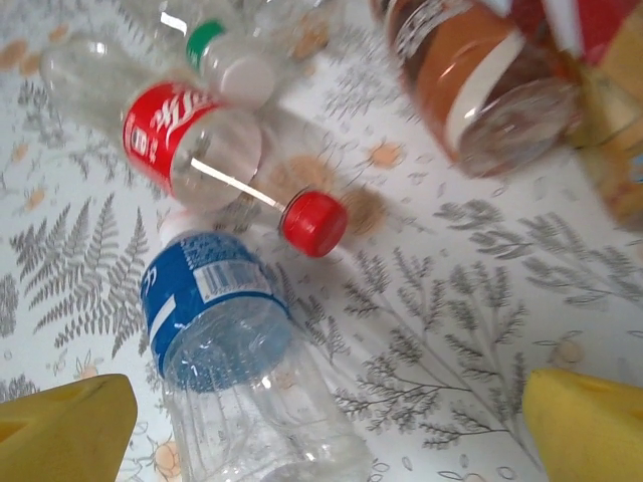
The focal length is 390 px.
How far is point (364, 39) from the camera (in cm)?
26.5
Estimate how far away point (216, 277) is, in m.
0.158
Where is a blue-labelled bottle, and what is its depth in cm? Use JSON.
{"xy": [255, 414], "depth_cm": 19.4}
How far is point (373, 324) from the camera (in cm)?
19.5
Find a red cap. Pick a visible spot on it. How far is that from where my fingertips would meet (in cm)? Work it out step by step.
Where the fingertips would meet: pixel (329, 390), depth ≈ 9.3 cm
Red cap: pixel (315, 220), depth ≈ 17.3 cm
Ahead = object depth - fingertip depth = 17.3 - 9.3 = 8.0 cm
Right of the fingertips ≈ -0.5 cm
Down from the fingertips ≈ -4.5 cm
Straight-line distance = sqrt(ahead^2 + right^2 + down^2) = sqrt(8.0^2 + (-0.5)^2 + (-4.5)^2) = 9.2 cm
